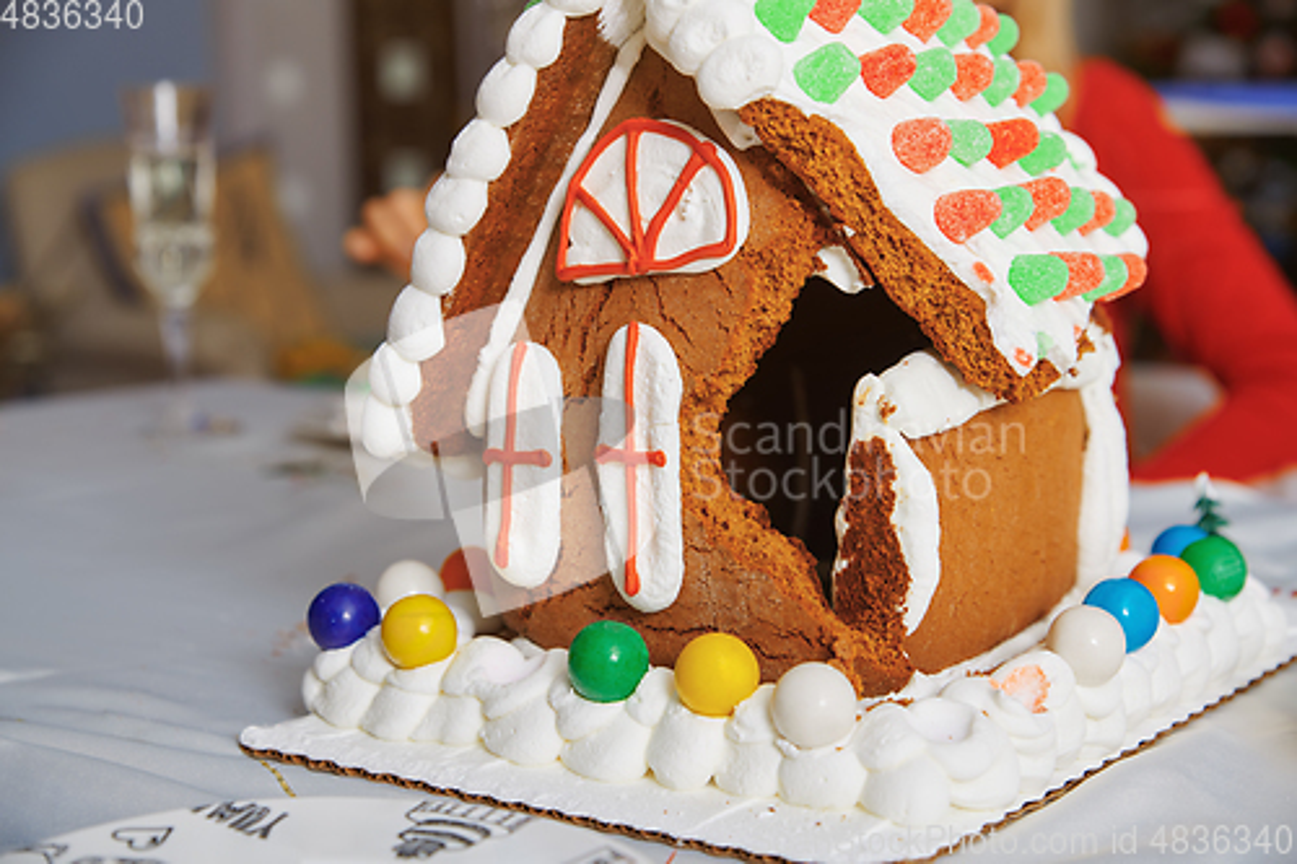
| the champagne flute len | 21.5 cm |
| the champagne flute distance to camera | 117.1 cm |
